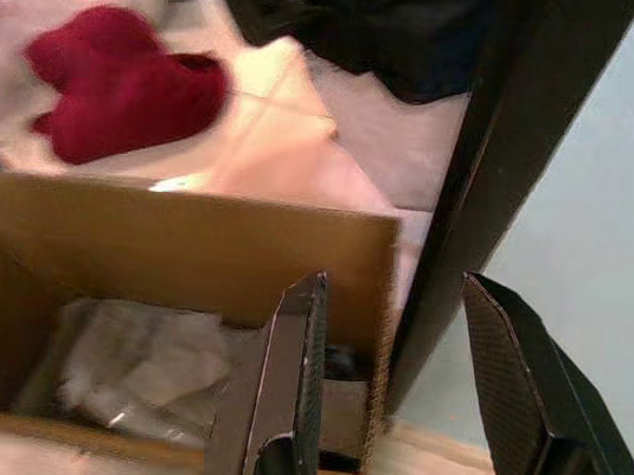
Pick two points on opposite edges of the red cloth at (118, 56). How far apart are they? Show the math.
Actual size ~ 25.5 cm
Opposite edges: (106, 6), (140, 147)
Apparent size = sqrt((140 - 106)**2 + (147 - 6)**2) = 145 px
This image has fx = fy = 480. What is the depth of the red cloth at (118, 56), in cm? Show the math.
Distance from the camera = focal length * actual size / apparent size = 480 * 25.5 / 145 = 84.4 cm
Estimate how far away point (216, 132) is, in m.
1.00
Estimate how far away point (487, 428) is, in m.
0.09
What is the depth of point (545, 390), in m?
0.07
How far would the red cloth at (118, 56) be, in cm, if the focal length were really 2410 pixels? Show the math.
Distance from the camera = focal length * actual size / apparent size = 2410 * 25.5 / 145 = 423.8 cm
